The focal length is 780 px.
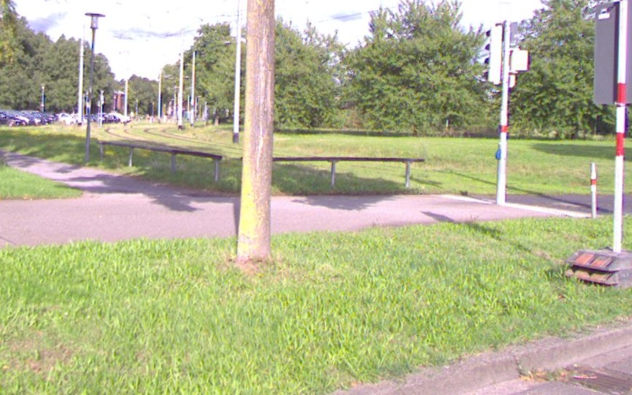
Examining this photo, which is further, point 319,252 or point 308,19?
point 308,19

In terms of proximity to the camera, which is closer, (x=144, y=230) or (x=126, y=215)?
(x=144, y=230)

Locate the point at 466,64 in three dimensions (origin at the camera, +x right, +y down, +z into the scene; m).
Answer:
(10.07, -8.81, 55.76)

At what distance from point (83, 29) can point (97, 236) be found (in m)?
59.2

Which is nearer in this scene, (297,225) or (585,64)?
(297,225)

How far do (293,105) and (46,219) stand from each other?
45433 mm

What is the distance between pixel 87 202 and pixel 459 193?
907 centimetres

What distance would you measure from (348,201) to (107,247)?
7270 millimetres

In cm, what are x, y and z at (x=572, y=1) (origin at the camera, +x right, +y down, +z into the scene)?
(1611, -1215, 5286)

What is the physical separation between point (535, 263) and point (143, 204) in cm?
596

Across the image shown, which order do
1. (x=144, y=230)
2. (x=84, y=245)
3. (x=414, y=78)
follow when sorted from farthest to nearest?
1. (x=414, y=78)
2. (x=144, y=230)
3. (x=84, y=245)

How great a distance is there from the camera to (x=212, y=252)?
7658mm

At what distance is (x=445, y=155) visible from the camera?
1303 inches

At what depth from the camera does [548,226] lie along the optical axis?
11.6 m

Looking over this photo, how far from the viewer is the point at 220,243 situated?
859cm

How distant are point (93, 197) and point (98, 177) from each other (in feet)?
13.8

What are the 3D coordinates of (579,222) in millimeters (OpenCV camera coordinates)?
(3751, 309, 12294)

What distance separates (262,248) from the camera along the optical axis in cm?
851

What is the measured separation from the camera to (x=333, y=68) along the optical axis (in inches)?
2270

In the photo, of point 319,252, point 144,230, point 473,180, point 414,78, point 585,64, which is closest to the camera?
point 319,252

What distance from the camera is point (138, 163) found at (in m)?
20.5

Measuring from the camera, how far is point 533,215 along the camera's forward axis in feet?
42.9

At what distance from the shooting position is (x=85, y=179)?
15.9 meters
